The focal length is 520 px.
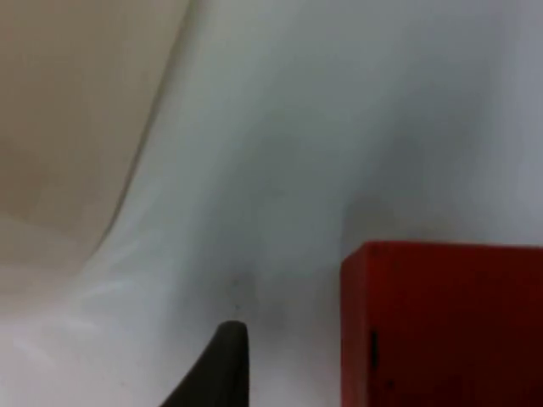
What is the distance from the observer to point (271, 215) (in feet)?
0.551

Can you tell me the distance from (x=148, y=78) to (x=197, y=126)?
2.3cm

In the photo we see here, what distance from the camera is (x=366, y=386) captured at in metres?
0.117

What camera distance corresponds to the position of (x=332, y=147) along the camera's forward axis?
17.4 centimetres

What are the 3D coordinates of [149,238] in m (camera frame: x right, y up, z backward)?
(-0.039, -0.007, -0.166)

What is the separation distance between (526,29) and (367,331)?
135 mm

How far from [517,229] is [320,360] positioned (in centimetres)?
7.6

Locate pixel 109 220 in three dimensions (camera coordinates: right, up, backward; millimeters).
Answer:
(-52, -1, -166)

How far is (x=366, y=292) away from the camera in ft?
0.395

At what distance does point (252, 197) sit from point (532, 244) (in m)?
0.091

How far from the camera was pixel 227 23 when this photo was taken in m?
0.187

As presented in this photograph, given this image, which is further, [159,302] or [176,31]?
[176,31]

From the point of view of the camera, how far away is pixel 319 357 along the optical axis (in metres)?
0.156

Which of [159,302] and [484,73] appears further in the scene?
[484,73]

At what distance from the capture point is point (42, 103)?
17.5 cm

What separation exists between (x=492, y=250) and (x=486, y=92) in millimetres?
80

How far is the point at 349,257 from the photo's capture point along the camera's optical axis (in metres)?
0.149

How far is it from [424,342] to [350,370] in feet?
0.091

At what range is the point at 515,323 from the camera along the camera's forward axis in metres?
0.118

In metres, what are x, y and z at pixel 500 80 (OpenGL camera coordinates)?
(0.080, 0.048, -0.181)

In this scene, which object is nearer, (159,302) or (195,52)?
(159,302)
